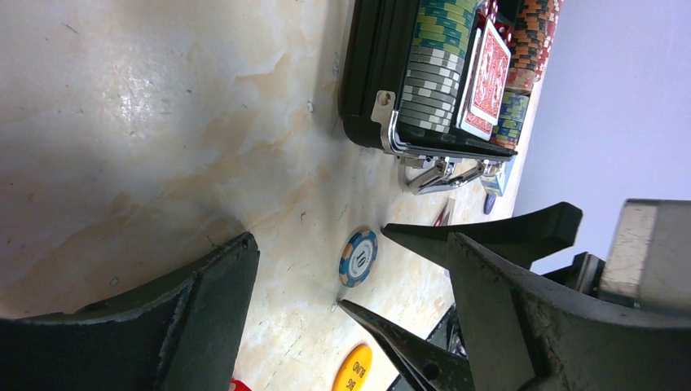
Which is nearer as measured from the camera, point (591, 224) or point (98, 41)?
point (98, 41)

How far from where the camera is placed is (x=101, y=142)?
0.098 meters

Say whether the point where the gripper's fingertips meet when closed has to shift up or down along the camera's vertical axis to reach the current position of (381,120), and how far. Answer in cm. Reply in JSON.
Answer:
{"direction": "up", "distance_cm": 5.3}

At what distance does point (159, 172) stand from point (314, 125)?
7.5 cm

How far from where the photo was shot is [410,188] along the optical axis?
0.263 m

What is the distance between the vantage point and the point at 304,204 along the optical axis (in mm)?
177

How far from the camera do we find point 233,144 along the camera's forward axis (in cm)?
13.3

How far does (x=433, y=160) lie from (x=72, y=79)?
0.169 m

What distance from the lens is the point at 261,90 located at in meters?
0.138

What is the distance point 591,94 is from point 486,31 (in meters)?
0.535

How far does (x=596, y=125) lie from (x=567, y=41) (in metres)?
0.163

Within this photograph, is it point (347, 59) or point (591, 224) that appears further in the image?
point (591, 224)

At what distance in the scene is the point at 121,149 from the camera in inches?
4.02

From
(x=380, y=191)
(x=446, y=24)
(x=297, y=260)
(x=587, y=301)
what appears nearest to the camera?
(x=587, y=301)

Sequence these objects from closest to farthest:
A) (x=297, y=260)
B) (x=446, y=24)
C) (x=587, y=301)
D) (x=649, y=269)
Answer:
(x=587, y=301)
(x=649, y=269)
(x=446, y=24)
(x=297, y=260)

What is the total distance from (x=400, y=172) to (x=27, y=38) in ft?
0.678

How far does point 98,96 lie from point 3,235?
0.135ft

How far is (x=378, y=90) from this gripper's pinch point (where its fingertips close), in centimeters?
6.9

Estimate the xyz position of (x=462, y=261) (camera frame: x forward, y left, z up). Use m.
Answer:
(0.128, -0.040, -0.024)

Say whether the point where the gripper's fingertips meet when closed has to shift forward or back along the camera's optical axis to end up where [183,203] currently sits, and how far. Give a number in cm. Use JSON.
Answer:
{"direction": "back", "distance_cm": 2.6}

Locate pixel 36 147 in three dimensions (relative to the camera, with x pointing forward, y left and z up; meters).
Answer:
(0.086, 0.078, 0.012)

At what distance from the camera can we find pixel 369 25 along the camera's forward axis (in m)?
0.159

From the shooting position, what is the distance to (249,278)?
0.137 meters

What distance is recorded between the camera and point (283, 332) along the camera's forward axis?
0.190 meters

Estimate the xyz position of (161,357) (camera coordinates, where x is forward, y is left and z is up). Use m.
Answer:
(0.074, 0.040, -0.035)

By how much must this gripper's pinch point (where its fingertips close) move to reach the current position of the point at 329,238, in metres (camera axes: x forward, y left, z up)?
(0.054, 0.012, -0.005)
